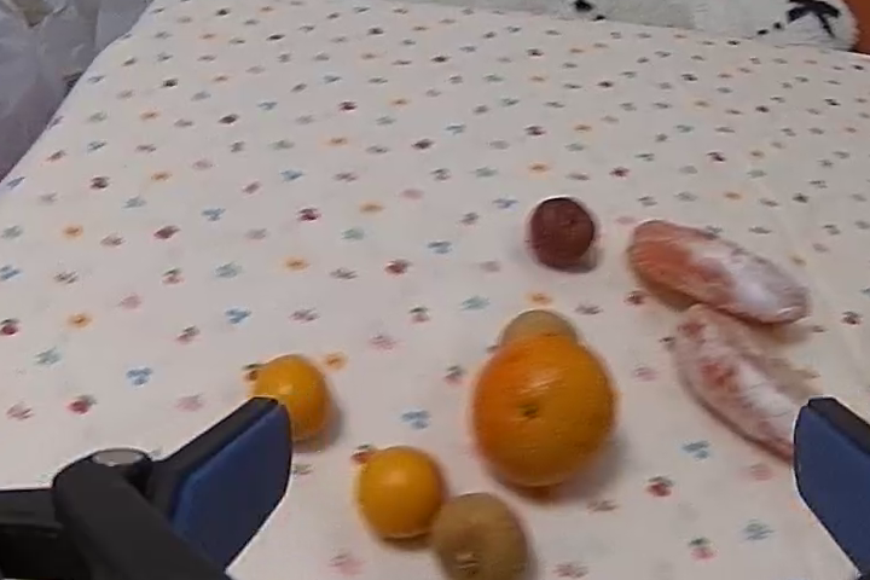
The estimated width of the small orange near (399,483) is 1 inch.
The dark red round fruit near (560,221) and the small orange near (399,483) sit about 5 inches from each other.
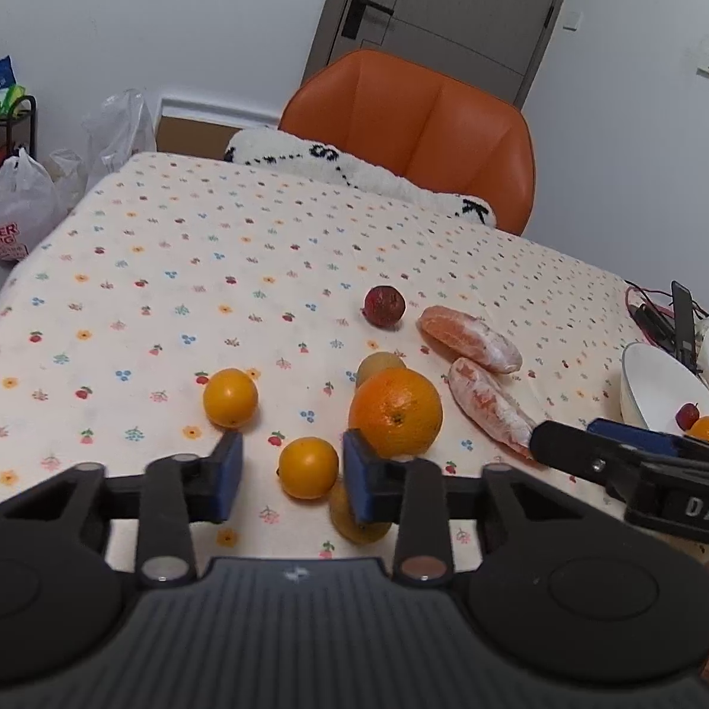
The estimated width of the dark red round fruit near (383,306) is 1 inch.
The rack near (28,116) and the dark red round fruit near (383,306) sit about 66 inches from each other.
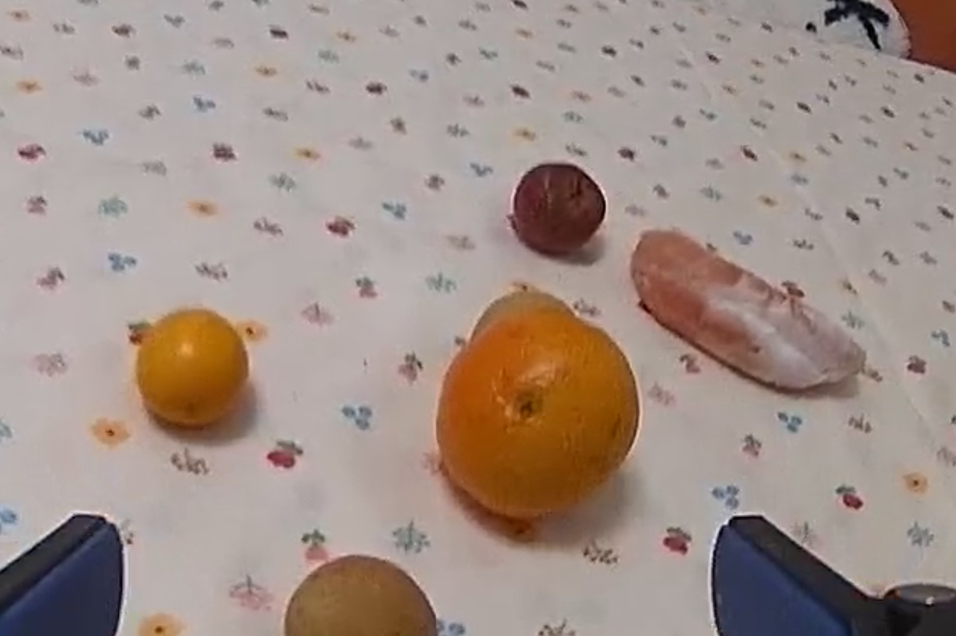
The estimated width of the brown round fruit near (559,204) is 1 inch.
